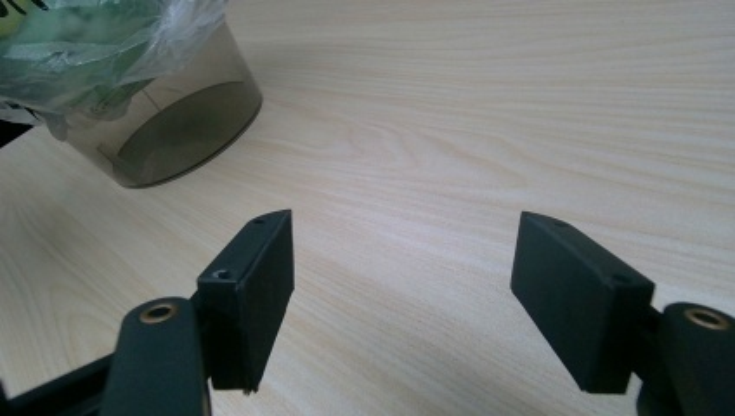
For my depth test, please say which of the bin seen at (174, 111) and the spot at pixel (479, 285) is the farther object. bin seen at (174, 111)
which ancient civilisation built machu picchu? machu picchu was built by the inca.
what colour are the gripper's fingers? black
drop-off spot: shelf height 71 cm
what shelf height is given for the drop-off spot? 71 cm
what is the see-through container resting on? a wood-grain surface
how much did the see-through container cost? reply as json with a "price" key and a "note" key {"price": null, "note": "can't tell the price from the photo"}
